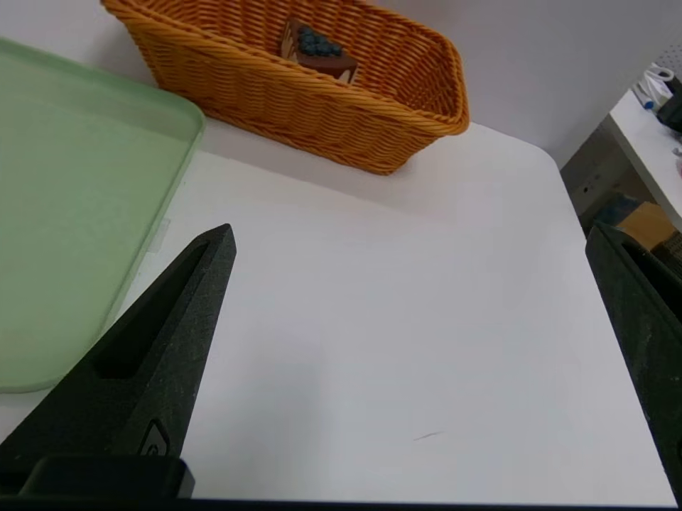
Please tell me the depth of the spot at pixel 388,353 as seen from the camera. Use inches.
12.3
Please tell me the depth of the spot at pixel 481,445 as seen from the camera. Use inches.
11.4
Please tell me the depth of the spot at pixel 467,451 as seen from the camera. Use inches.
11.2
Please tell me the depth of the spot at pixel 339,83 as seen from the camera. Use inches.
13.8
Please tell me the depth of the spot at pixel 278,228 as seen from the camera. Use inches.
14.0
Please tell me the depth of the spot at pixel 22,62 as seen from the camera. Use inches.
15.0
